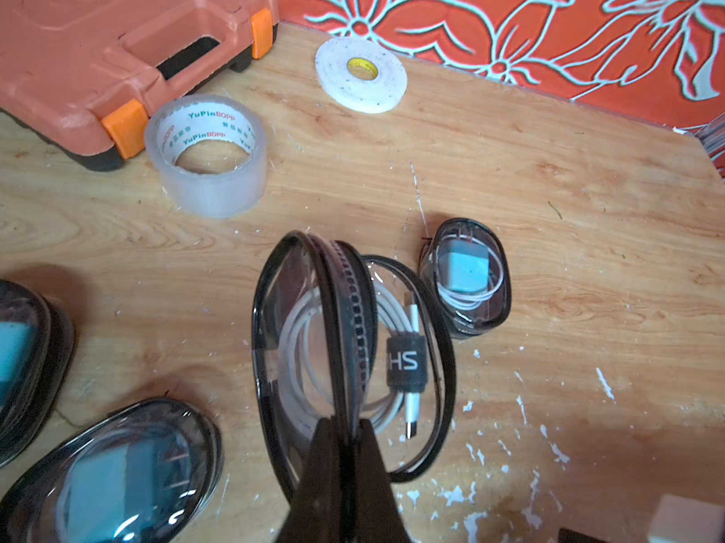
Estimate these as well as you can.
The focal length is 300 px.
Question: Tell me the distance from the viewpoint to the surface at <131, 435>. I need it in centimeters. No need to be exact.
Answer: 17 cm.

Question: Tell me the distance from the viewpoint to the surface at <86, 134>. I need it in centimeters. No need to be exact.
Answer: 22 cm.

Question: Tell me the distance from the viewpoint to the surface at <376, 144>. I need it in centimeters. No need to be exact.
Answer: 36 cm.

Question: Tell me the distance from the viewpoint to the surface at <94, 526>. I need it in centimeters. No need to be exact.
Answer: 15 cm.

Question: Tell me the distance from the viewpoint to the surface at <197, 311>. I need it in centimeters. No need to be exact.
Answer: 23 cm.

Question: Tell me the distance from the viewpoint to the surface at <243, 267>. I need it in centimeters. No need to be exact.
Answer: 26 cm.

